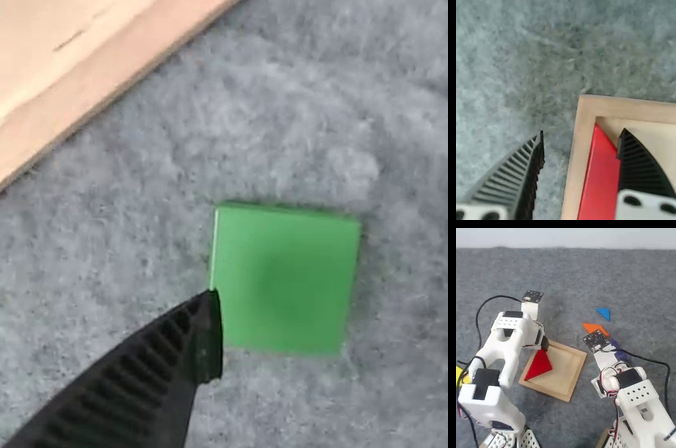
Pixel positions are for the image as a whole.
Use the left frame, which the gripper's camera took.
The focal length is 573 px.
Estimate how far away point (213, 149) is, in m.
0.14
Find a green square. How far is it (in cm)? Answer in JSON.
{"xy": [282, 277], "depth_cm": 14.3}
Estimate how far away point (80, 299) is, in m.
0.15
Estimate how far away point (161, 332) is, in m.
0.11
